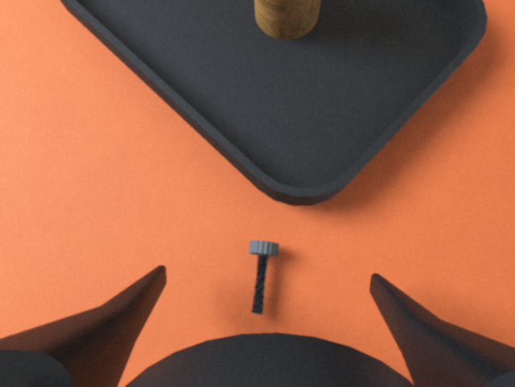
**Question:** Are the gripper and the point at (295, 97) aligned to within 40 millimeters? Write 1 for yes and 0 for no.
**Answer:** 0

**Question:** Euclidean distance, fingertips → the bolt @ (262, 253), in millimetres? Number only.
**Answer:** 15

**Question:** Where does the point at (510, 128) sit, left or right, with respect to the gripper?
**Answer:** right

